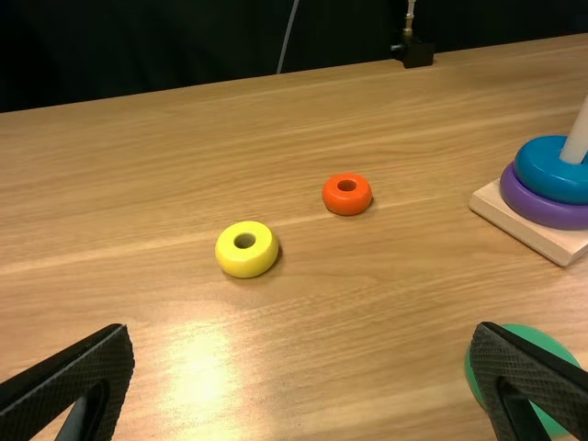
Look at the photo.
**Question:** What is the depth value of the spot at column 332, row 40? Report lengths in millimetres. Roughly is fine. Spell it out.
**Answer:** six hundred ninety-six millimetres

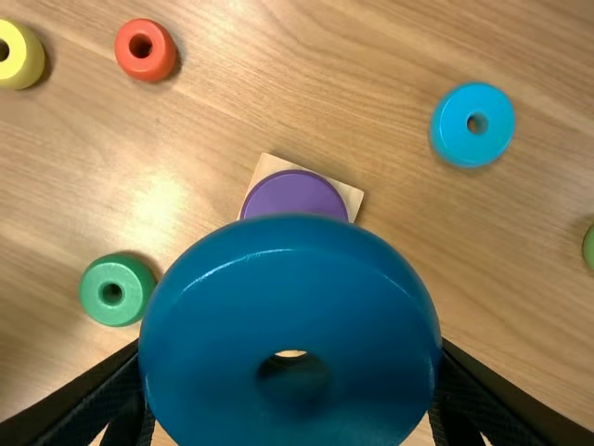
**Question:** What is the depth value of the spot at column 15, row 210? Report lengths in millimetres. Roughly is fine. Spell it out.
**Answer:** two hundred ninety-one millimetres

